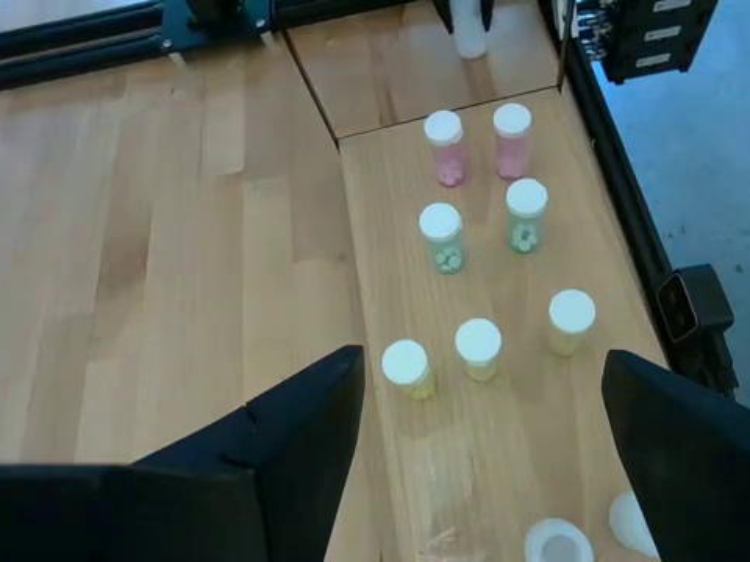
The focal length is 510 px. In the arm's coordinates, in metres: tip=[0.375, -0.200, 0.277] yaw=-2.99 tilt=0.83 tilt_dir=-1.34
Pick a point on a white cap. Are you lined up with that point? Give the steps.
White cap: at (527, 192)
Going straight down, the gripper lands at: (492, 488)
Error right in the picture ≈ 0.031 m
Error up in the picture ≈ 0.172 m
Picture right, in the arm's axes = (cos(yaw), sin(yaw)) = (cos(-2.99), sin(-2.99)) = (-0.989, -0.151)
Picture up, in the arm's axes = (-sin(yaw), cos(yaw)) = (0.151, -0.989)
Move = error right × picture right + error up × picture up = 0.031 × (-0.989, -0.151) + 0.172 × (0.151, -0.989) = (-0.005, -0.175) m
Goal = tip + move = (0.375, -0.200) + (-0.005, -0.175) = (0.370, -0.375) m
Length of the move = √((-0.005)² + (-0.175)²) = 0.175 m
Lined up (within 0.02 m)? 0.175 ≥ 0.02, so no
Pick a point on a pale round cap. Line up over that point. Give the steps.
Pale round cap: at (402, 361)
Going straight down, the gripper lands at: (492, 488)
Error right in the picture ≈ -0.049 m
Error up in the picture ≈ 0.064 m
Picture right, in the arm's axes = (cos(yaw), sin(yaw)) = (cos(-2.99), sin(-2.99)) = (-0.989, -0.151)
Picture up, in the arm's axes = (-sin(yaw), cos(yaw)) = (0.151, -0.989)
Move = error right × picture right + error up × picture up = -0.049 × (-0.989, -0.151) + 0.064 × (0.151, -0.989) = (0.058, -0.056) m
Goal = tip + move = (0.375, -0.200) + (0.058, -0.056) = (0.433, -0.256) m
Length of the move = √(0.058² + (-0.056)²) = 0.081 m
Lined up before the move (within 0.02 m)? 0.081 ≥ 0.02, so no
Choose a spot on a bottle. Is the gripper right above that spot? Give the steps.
Bottle: at (444, 127)
Going straight down, the gripper lands at: (492, 488)
Error right in the picture ≈ -0.022 m
Error up in the picture ≈ 0.231 m
Picture right, in the arm's axes = (cos(yaw), sin(yaw)) = (cos(-2.99), sin(-2.99)) = (-0.989, -0.151)
Picture up, in the arm's axes = (-sin(yaw), cos(yaw)) = (0.151, -0.989)
Move = error right × picture right + error up × picture up = -0.022 × (-0.989, -0.151) + 0.231 × (0.151, -0.989) = (0.057, -0.225) m
Goal = tip + move = (0.375, -0.200) + (0.057, -0.225) = (0.432, -0.425) m
Length of the move = √(0.057² + (-0.225)²) = 0.232 m
Lined up (within 0.02 m)? 0.232 ≥ 0.02, so no
